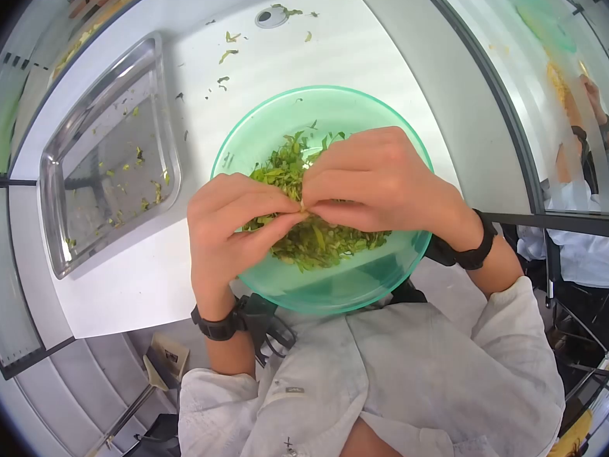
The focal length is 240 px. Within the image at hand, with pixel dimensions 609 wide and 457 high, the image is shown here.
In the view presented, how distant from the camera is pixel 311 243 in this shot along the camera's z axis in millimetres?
293

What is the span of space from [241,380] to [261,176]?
28.6cm

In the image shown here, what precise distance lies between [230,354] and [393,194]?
0.293 m

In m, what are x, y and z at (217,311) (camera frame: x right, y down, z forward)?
(-0.096, 0.091, 0.238)

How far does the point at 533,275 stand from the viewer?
0.531 metres

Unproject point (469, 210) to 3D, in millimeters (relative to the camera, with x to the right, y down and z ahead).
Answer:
(164, -17, 196)

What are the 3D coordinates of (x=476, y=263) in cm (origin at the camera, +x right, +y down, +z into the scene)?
(18.8, 4.1, 21.1)

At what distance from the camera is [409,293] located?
45.9cm

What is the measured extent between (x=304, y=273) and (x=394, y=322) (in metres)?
0.158

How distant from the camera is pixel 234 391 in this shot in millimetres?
258

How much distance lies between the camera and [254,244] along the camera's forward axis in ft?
0.635

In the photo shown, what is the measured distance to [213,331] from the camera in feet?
0.813

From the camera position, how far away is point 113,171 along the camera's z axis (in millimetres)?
323

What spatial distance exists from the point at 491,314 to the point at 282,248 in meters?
0.287

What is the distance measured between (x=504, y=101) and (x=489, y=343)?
0.888ft

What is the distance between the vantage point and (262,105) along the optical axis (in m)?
0.218

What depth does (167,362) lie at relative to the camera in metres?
1.206
